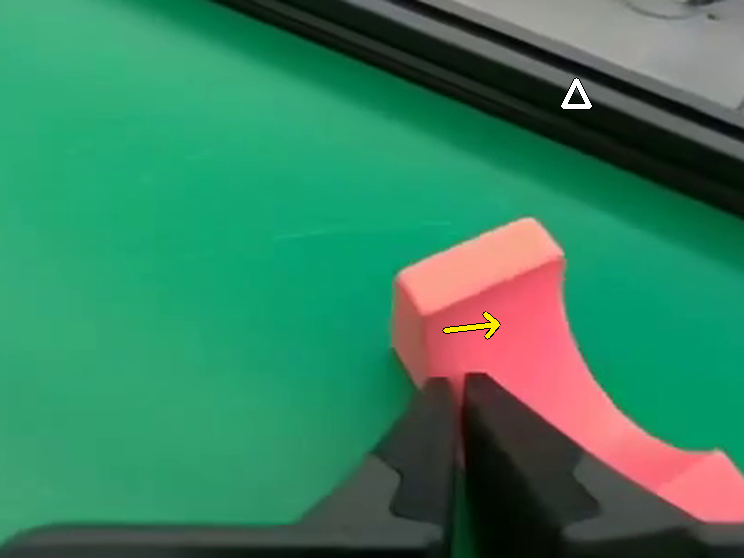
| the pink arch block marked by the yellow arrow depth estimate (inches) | 4.1 |
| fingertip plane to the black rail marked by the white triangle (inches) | 2.5 |
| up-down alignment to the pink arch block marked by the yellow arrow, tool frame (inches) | 0.6 up |
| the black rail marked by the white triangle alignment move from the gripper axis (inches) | 1.4 to the right; 2.0 up |
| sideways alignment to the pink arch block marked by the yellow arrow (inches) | 0.3 to the right |
